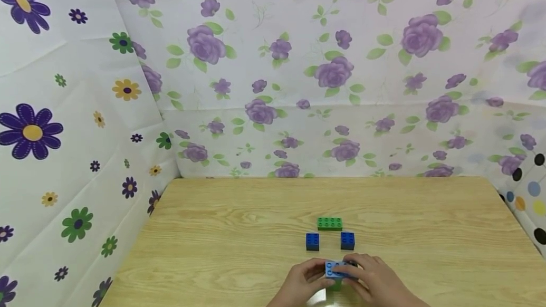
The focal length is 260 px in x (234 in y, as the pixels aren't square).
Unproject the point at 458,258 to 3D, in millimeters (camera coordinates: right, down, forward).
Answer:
(433, 271, 594)

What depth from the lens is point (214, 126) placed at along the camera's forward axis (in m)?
0.72

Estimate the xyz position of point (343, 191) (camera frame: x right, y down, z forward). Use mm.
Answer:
(214, 129, 780)

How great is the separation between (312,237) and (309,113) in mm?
349

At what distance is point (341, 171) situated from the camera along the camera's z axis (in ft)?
2.66

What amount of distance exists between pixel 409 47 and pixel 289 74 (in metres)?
0.26

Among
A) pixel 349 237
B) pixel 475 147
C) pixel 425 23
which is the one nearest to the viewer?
pixel 425 23

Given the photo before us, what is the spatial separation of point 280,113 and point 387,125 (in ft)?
0.93

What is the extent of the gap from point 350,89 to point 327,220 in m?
0.38

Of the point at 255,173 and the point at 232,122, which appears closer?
the point at 232,122

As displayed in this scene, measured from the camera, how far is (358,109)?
65.5 cm

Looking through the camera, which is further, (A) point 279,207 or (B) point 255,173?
(B) point 255,173

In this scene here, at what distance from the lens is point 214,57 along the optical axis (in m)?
0.59

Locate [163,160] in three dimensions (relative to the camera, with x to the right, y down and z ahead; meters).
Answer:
(-0.343, 0.025, 0.824)

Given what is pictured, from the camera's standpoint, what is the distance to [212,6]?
519 millimetres

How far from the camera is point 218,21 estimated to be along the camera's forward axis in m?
0.54

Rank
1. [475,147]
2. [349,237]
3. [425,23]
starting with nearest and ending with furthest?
[425,23] → [349,237] → [475,147]

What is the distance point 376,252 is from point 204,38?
680mm

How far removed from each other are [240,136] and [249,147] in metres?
0.05

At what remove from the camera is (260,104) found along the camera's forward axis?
67.2 centimetres

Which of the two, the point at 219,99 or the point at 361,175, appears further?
the point at 361,175

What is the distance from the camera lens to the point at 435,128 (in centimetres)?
67.2

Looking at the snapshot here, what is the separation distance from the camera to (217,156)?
0.81 m
